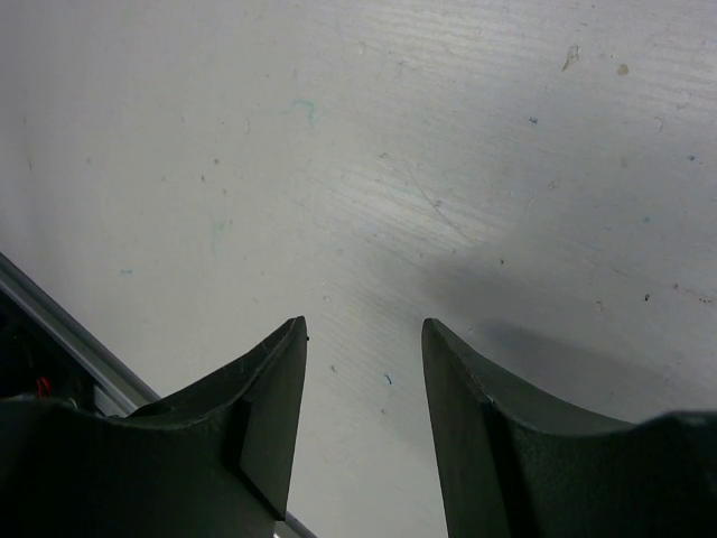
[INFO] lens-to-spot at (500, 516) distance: 6.8 cm
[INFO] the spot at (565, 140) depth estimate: 13.8 cm
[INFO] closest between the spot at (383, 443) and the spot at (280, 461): The spot at (280, 461)
